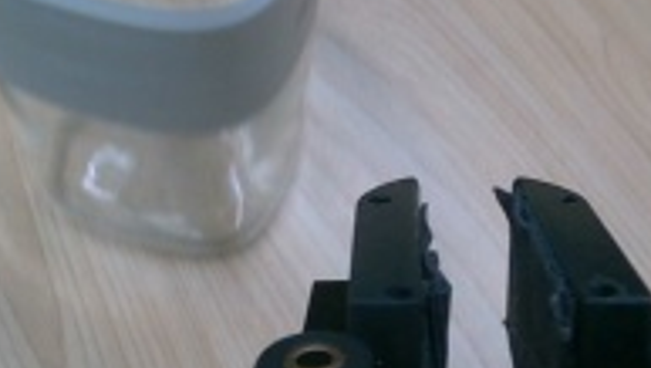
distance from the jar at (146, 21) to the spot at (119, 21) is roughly 0.5 cm
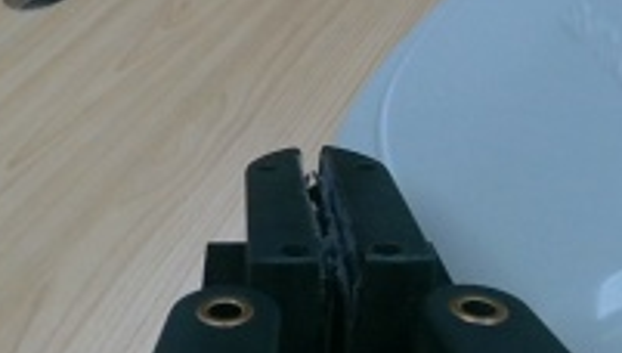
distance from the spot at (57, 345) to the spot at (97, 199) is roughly 6.7 cm
